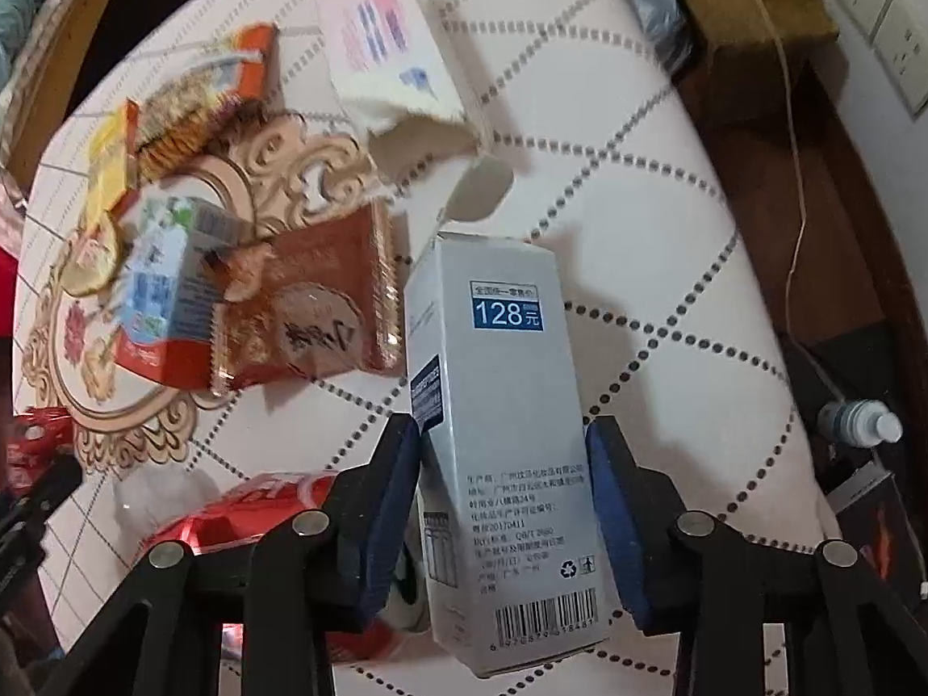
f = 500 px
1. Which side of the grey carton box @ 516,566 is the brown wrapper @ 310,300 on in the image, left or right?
left
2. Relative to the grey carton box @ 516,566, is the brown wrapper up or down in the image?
up
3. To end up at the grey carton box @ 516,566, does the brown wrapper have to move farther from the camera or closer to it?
closer
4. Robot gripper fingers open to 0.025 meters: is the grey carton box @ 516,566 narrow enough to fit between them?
No
